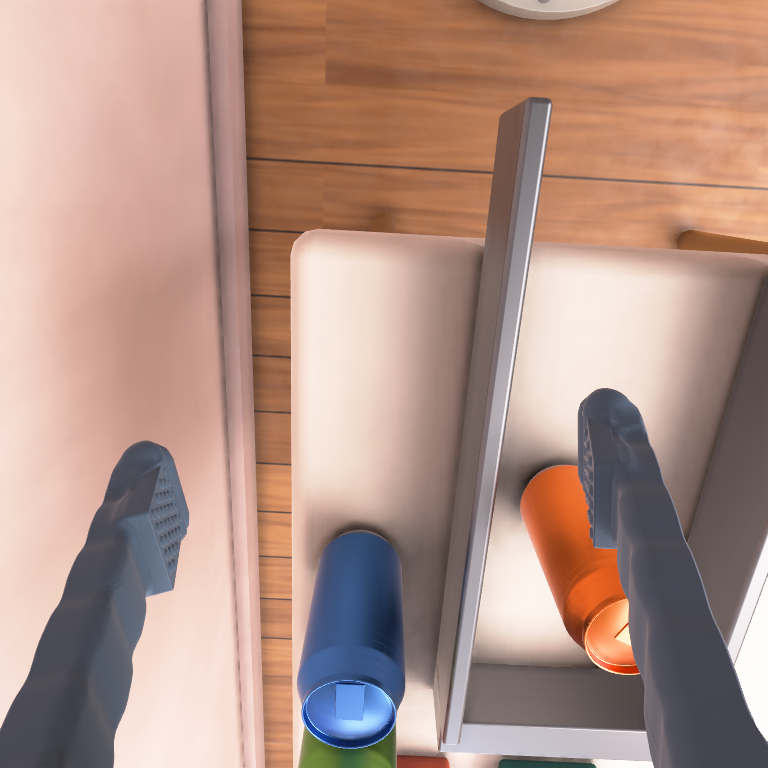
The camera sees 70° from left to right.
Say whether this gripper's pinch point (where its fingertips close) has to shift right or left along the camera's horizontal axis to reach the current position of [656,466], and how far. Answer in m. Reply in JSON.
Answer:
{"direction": "right", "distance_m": 0.067}

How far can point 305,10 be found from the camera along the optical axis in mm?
947

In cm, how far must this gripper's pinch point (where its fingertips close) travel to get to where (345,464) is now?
18.1

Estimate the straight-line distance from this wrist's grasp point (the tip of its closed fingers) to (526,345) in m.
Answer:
0.18

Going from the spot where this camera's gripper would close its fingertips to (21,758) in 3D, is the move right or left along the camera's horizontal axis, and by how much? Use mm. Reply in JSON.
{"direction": "left", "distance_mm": 50}

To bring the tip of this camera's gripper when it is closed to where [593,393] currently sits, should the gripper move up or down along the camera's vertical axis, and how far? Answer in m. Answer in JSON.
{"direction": "up", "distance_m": 0.021}

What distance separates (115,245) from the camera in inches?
24.38

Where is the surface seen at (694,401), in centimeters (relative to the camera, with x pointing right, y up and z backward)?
(19.1, -1.1, -33.5)

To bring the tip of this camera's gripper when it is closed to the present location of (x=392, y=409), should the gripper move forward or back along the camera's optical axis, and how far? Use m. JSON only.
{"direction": "forward", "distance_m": 0.164}

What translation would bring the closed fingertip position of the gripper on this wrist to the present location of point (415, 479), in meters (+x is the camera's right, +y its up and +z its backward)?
(0.023, -0.038, -0.181)

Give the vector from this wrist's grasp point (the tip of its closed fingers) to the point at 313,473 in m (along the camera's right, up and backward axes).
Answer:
(-0.043, -0.034, -0.180)

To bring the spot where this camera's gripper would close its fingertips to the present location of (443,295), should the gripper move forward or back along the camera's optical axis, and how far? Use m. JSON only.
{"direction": "forward", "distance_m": 0.138}

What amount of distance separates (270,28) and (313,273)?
34.25 inches

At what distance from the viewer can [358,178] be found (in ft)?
3.42

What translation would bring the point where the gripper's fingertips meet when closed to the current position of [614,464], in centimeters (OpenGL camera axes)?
(5.8, 0.5, 4.4)

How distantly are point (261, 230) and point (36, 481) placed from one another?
703 mm

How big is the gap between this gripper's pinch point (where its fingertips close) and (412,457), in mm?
178

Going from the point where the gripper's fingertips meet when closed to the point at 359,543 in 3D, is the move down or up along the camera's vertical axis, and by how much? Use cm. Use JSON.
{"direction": "down", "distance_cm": 7.7}

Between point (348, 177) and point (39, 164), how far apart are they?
0.64 m

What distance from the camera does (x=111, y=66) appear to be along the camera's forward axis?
58.9 cm
